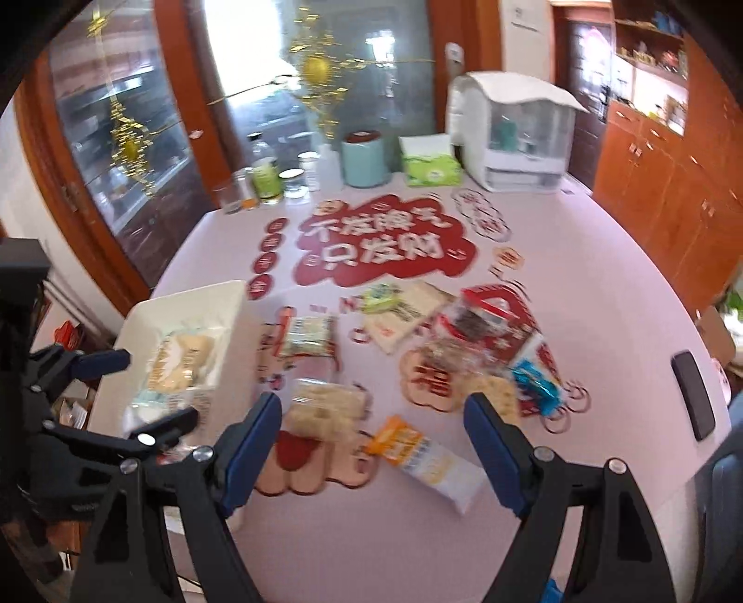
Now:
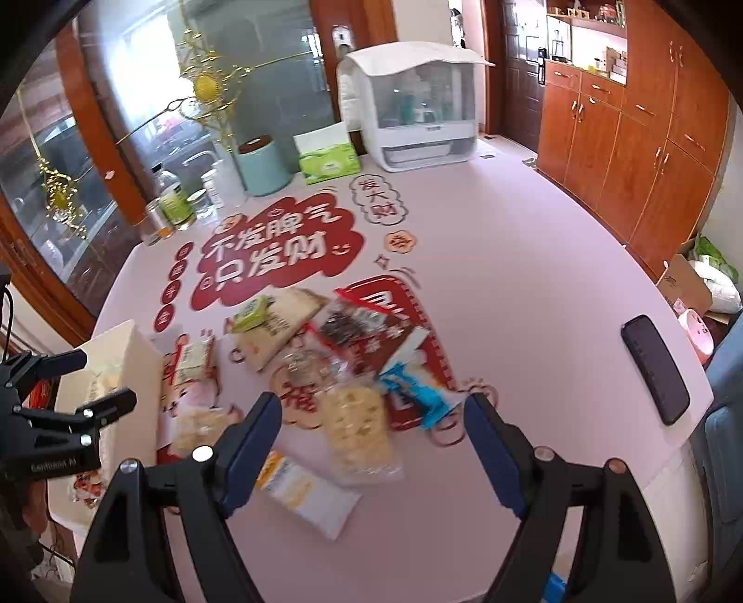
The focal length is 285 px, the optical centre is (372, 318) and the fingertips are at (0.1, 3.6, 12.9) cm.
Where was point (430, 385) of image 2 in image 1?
[552, 381]
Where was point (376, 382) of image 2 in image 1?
[507, 374]
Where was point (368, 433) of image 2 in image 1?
[505, 416]
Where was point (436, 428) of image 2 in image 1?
[548, 418]
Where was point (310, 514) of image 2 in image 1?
[448, 490]
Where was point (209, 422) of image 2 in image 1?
[336, 398]
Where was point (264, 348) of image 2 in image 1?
[398, 332]
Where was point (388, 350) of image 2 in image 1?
[515, 348]
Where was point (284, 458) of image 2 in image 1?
[424, 437]
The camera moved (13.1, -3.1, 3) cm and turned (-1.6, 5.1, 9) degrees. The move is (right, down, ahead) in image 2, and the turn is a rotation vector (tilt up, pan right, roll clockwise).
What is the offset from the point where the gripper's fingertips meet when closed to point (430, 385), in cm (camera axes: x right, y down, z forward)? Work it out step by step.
Same point in image 1: (552, 381)
Lens distortion: too large to triangulate
Depth by eye ~ 26.0 cm
Right of the camera ~ 5.5 cm
Down from the camera ~ 6.2 cm
Offset = (right, down, depth) - fingertips = (5.5, 6.2, 26.0) - (0.1, 3.6, 12.9) = (5.4, 2.6, 13.1) cm
Would the fingertips close on that exact spot? no
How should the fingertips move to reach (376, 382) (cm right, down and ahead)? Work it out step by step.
Same point in image 1: (507, 374)
Lens distortion: too large to triangulate
Depth by eye ~ 27.7 cm
Right of the camera = (x - centre x) * depth / focal length = (376 - 372) * 27.7 / 285 = 0.4 cm
Down from the camera = (y - centre y) * depth / focal length = (382 - 318) * 27.7 / 285 = 6.2 cm
Offset = (right, down, depth) - fingertips = (0.4, 6.2, 27.7) - (0.1, 3.6, 12.9) = (0.3, 2.6, 14.8) cm
Would the fingertips close on that exact spot? no
